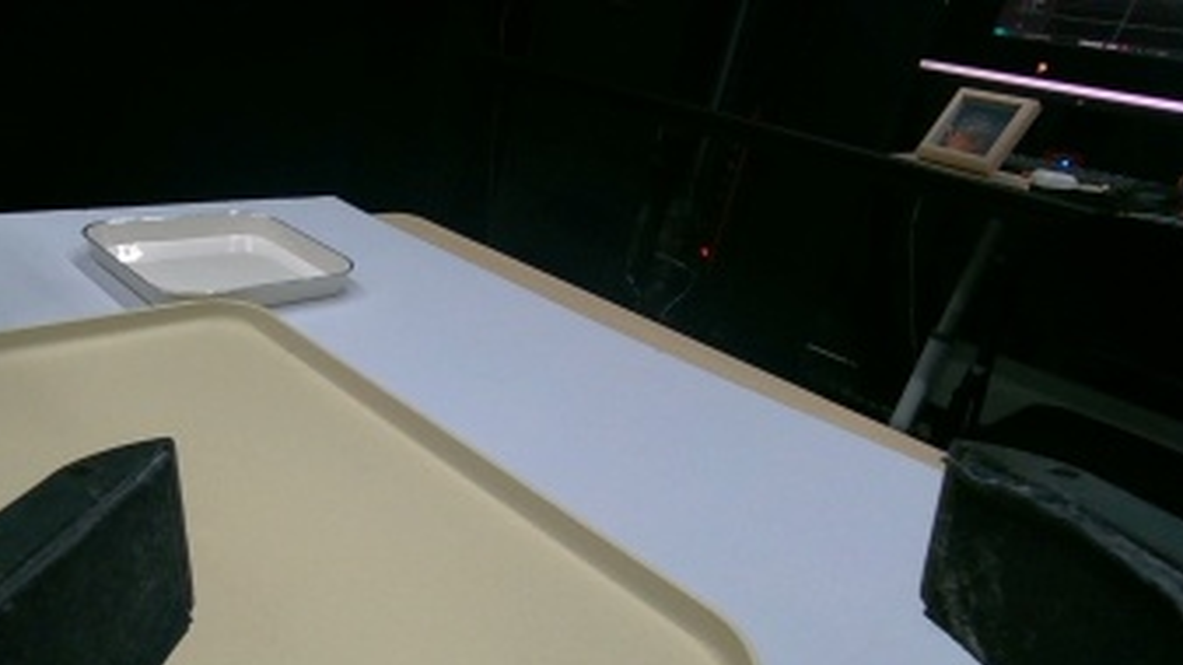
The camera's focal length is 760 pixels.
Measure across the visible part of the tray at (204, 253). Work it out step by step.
Actual size ~ 16.7 cm
Opposite edges: (96, 257), (344, 257)
Size in the image = 344 - 96 = 248 px
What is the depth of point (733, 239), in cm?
192.6
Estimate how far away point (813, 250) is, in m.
1.834
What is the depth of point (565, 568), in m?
0.313
